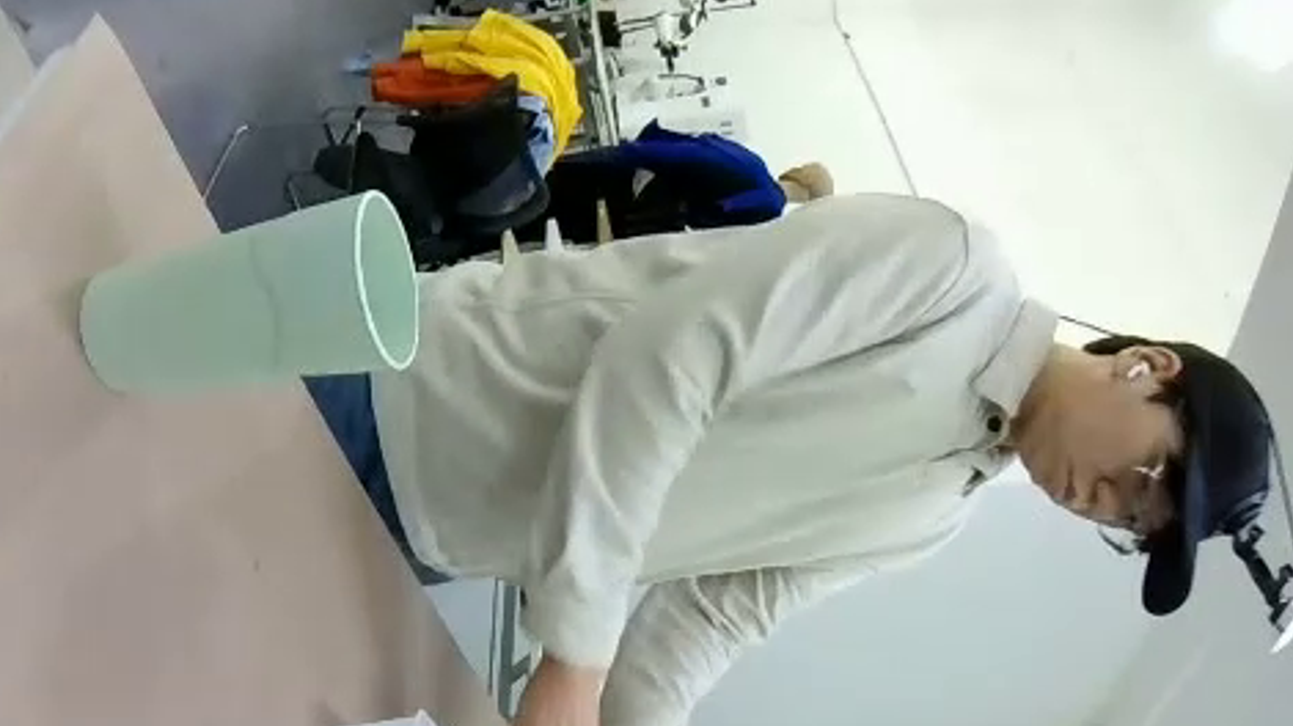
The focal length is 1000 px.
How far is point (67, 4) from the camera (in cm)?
164.6
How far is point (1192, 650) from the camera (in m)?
2.570
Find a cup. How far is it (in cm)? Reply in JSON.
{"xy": [251, 301], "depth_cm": 44.1}
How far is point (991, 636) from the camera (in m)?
3.052
